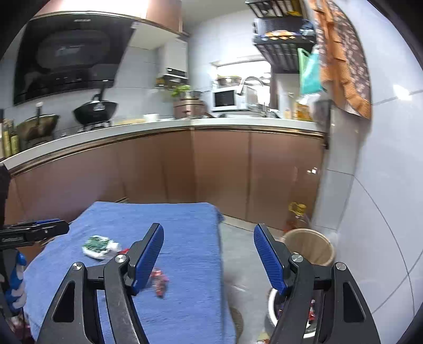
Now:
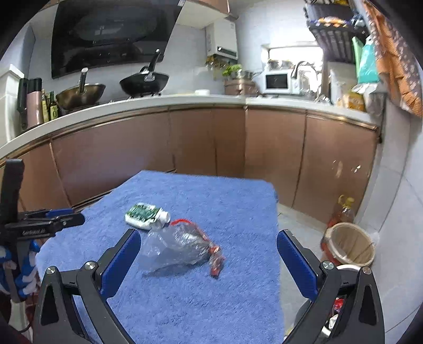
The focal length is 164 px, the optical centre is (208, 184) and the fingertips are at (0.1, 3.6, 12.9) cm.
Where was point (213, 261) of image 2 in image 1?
[156, 284]
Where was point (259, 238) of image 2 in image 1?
[199, 260]
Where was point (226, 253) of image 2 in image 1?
[170, 276]
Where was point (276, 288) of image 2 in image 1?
[215, 303]
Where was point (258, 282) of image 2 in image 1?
[199, 299]
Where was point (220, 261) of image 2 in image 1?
[164, 283]
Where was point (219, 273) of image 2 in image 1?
[163, 293]
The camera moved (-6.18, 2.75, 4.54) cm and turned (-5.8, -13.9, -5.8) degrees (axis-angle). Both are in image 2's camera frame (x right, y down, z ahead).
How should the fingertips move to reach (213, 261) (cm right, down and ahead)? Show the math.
Match in image 1: (156, 284)
Lens distortion: too large to triangulate
Depth ≈ 26.6 cm
Right of the camera ≈ 0.9 cm
Down from the camera ≈ 13.8 cm
Offset = (right, down, depth) - fingertips = (0.9, 13.8, 26.6) - (0.1, 3.6, 12.9) = (0.8, 10.2, 13.7) cm
If I closed now, would that point be between the fingertips? no
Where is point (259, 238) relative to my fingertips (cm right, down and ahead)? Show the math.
Match in image 1: (199, 260)
Lens distortion: too large to triangulate
Depth ≈ 33.8 cm
Right of the camera ≈ 11.4 cm
Down from the camera ≈ 12.2 cm
Offset = (right, down, depth) - fingertips = (11.4, 12.2, 33.8) - (0.1, 3.6, 12.9) = (11.3, 8.6, 20.9) cm
If I closed now, would that point be between the fingertips? no
